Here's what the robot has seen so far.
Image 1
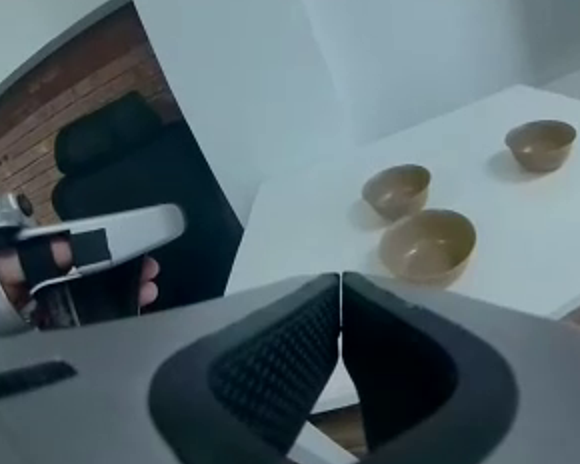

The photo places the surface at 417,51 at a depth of seventy-three centimetres.
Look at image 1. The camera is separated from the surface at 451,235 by thirty-six centimetres.
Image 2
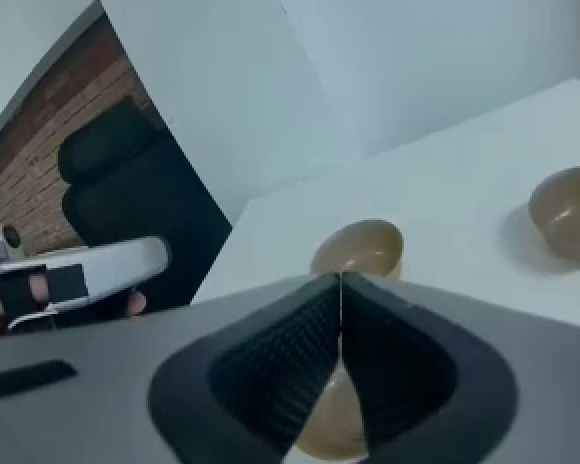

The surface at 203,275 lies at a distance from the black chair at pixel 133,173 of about thirty-seven centimetres.
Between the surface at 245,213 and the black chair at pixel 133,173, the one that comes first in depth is the surface at 245,213.
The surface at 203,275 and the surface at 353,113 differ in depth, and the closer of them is the surface at 353,113.
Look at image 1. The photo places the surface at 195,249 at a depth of ninety-six centimetres.
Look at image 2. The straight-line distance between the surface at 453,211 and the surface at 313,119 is thirty-four centimetres.
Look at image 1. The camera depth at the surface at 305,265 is forty-nine centimetres.
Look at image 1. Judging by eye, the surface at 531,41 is sixty-six centimetres from the camera.
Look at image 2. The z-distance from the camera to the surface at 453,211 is thirty-eight centimetres.
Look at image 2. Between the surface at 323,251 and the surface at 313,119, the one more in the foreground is the surface at 323,251.
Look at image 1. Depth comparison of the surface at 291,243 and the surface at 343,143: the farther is the surface at 343,143.
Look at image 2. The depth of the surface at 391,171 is fifty-three centimetres.
